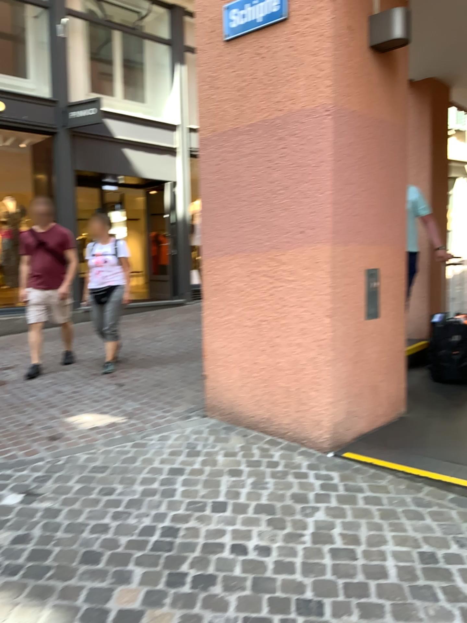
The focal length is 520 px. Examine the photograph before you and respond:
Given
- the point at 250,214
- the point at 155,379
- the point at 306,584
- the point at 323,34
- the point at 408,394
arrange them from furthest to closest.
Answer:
the point at 155,379 → the point at 408,394 → the point at 250,214 → the point at 323,34 → the point at 306,584

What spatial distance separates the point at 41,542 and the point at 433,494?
1.77 m

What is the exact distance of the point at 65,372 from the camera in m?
4.96

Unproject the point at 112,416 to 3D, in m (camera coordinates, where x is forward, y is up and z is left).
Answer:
(3.63, -0.74, 0.85)

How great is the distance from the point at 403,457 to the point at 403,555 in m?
0.84

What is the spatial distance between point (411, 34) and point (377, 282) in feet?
5.57

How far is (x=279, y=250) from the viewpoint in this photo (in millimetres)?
3016

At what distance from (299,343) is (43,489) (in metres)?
1.54

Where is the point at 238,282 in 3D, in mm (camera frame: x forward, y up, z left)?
(3229, 169, -24)

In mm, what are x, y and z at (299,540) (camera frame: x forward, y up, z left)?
(2137, -943, -265)

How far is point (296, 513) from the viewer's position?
7.64 ft

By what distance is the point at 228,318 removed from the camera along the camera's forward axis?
10.8ft

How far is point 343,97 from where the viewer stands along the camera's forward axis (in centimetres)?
287

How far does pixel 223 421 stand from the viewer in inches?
134

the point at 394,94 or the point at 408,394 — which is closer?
the point at 394,94

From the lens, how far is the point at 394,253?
3.34 meters

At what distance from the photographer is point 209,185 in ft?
10.8

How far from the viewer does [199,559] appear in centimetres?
203

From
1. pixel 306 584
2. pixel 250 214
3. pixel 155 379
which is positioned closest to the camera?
pixel 306 584

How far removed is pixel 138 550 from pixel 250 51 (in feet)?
8.76

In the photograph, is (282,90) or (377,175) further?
(377,175)

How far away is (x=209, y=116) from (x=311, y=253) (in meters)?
1.11
